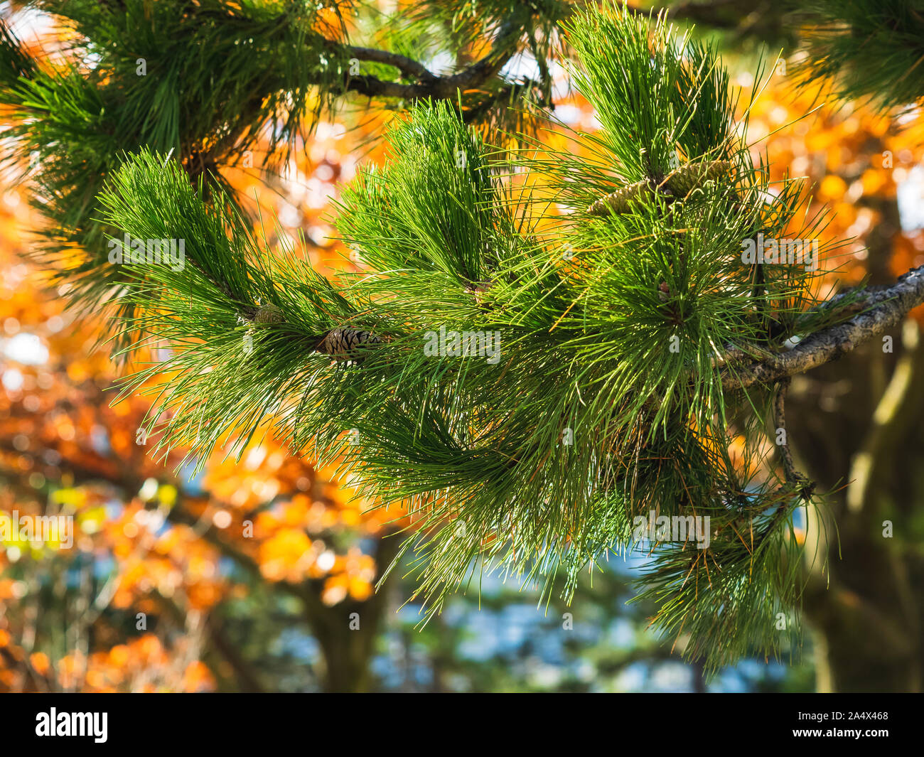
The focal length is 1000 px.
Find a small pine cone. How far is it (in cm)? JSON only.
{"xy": [621, 199], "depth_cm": 87.3}
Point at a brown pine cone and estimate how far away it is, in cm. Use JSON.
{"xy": [696, 175], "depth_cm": 86.8}
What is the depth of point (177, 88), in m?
1.208
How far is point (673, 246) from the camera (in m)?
0.838
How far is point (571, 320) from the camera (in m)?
0.879
